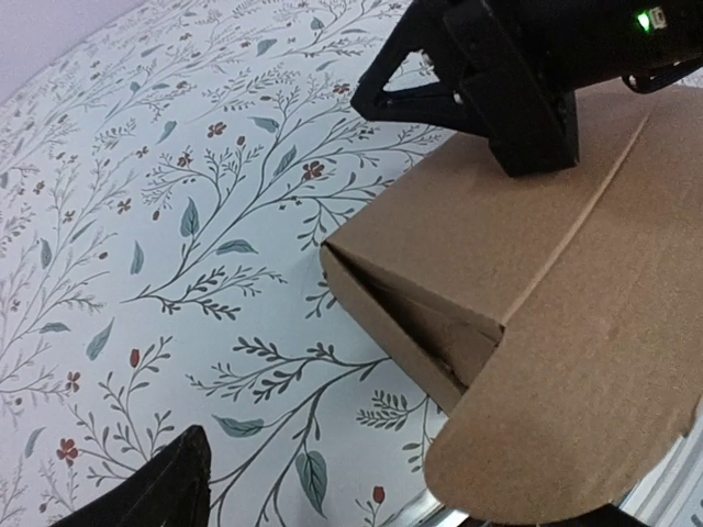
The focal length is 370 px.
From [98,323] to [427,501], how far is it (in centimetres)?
22.1

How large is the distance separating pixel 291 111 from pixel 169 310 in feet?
0.561

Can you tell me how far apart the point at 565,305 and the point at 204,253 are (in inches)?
7.84

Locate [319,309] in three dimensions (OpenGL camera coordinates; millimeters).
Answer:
(-15, -27, -199)

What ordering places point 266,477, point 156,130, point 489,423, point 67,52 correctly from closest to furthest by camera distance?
1. point 489,423
2. point 266,477
3. point 156,130
4. point 67,52

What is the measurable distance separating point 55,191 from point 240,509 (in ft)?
1.004

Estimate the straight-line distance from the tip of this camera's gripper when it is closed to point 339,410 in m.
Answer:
0.084

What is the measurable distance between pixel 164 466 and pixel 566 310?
0.107 meters

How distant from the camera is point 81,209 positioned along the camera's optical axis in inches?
9.94

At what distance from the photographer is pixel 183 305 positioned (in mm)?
206

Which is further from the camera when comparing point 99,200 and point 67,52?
point 67,52

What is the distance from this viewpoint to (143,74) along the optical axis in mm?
334

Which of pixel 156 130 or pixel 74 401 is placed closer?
pixel 74 401

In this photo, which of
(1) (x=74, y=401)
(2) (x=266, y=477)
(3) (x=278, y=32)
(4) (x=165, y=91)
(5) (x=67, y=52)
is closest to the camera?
(2) (x=266, y=477)

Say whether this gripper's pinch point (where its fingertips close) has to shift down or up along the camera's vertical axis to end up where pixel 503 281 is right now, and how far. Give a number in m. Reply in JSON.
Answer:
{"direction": "up", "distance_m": 0.046}

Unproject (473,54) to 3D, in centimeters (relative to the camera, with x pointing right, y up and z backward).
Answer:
(3.4, 5.5, -8.8)

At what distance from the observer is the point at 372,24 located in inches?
12.87

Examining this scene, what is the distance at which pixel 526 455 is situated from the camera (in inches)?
2.73

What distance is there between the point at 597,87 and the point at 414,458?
0.650ft

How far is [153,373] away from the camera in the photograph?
188mm

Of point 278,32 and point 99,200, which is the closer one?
point 99,200

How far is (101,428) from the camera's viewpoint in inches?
6.85

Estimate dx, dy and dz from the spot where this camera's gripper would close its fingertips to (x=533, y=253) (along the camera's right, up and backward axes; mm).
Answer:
(54, 54, -7)

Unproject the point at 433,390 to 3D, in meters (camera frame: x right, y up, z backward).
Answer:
(0.039, -0.060, -0.160)

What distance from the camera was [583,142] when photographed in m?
0.116

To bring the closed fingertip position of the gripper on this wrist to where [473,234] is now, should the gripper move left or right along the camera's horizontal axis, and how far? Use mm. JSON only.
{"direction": "right", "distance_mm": 41}

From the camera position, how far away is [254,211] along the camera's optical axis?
232 mm
